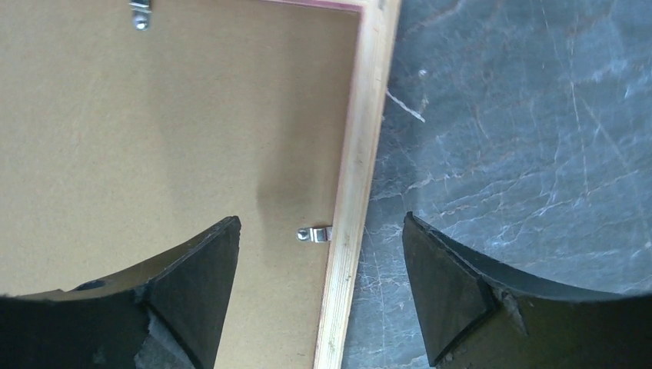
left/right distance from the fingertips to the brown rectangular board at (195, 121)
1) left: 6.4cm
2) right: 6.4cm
1) left: 6.4cm
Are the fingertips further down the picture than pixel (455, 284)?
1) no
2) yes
1) no
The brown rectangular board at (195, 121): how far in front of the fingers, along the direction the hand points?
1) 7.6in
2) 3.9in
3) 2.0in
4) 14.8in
3) 2.0in
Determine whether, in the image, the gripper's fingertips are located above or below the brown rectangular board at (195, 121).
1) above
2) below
2) below
